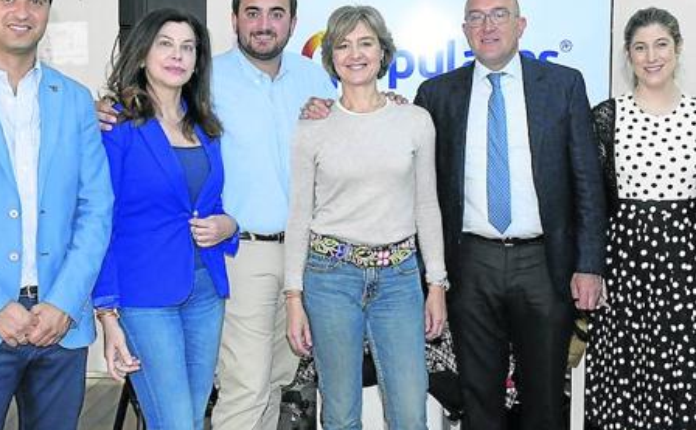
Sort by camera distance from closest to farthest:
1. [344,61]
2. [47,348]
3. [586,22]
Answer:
[47,348] < [344,61] < [586,22]

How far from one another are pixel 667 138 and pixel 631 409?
2.80 ft

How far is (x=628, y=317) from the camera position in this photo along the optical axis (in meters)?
3.06

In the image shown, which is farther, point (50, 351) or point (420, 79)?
point (420, 79)

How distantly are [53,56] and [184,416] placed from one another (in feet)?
11.6

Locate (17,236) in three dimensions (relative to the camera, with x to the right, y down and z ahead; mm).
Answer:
(-750, 50, 2310)

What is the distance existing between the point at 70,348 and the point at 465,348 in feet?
4.16

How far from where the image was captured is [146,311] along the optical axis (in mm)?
2493

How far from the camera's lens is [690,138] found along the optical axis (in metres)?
2.99

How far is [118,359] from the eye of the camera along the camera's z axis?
8.19ft

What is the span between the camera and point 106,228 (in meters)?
2.44

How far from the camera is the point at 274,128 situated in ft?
9.95

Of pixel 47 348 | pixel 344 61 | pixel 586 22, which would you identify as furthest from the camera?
pixel 586 22

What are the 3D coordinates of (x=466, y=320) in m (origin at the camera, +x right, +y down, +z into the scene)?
(0.37, 0.33, 3.11)

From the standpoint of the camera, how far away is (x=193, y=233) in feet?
8.50

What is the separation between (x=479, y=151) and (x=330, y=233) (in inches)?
22.2

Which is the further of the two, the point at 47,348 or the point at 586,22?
the point at 586,22

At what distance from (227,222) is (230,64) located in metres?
0.62

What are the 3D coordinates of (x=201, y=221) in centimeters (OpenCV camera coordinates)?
(-38, 2, 260)

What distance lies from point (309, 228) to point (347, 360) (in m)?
0.40

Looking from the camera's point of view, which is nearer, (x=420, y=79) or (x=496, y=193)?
(x=496, y=193)

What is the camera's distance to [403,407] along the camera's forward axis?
2.90m

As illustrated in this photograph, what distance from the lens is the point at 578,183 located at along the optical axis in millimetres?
2994
